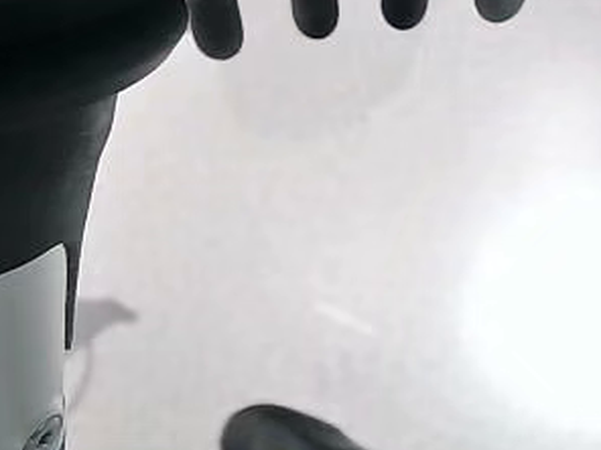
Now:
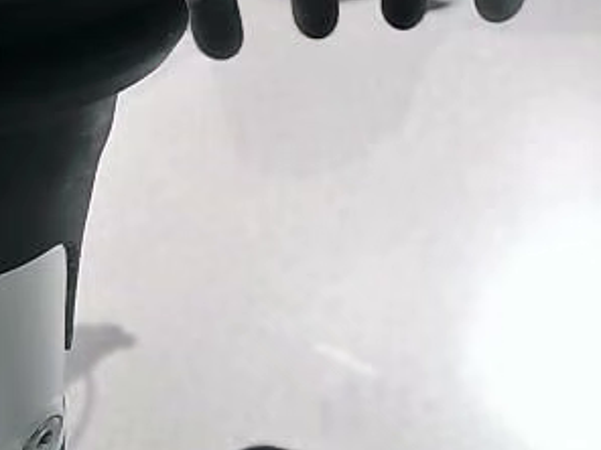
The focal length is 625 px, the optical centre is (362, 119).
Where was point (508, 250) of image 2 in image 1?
[508, 212]
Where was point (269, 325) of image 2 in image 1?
[268, 287]
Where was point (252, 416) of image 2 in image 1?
[253, 375]
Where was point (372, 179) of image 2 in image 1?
[371, 142]
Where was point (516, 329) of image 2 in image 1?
[515, 290]
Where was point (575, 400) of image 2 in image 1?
[573, 359]
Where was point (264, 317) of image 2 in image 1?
[264, 279]
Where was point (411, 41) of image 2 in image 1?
hidden
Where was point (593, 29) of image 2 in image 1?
out of view
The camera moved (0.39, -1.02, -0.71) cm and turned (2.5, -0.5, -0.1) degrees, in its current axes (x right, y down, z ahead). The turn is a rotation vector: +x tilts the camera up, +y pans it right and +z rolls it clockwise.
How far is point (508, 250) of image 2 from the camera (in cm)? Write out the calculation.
Same point in image 1: (508, 212)
Lens distortion: small
Without the rotation = (508, 212) rotated by (-2.5, 0.5, 0.1) degrees = (515, 241)
Shift in y = 241 - 250 = -9 px, too small to triangulate
Depth by eye ~ 61.0 cm
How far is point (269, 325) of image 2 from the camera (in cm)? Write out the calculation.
Same point in image 1: (268, 287)
Lens distortion: small
Without the rotation = (268, 287) rotated by (-2.5, 0.5, 0.1) degrees = (272, 316)
Shift in y = 316 - 325 = -9 px, too small to triangulate
Depth by eye ~ 60.2 cm
